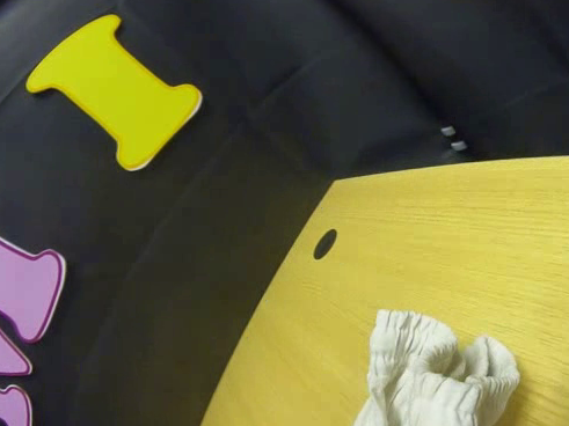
camera proximity point x=363, y=340 vs point x=225, y=211 - point x=363, y=340
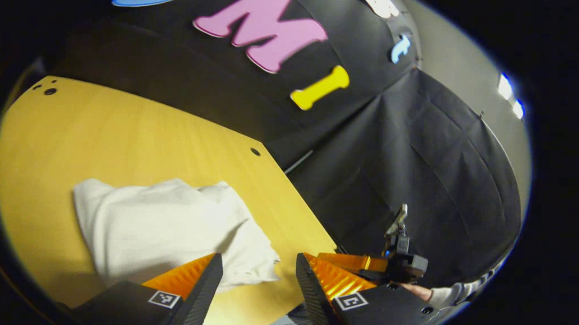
camera proximity point x=355, y=237 vs the worktop at pixel x=128, y=139 - the worktop at pixel x=128, y=139
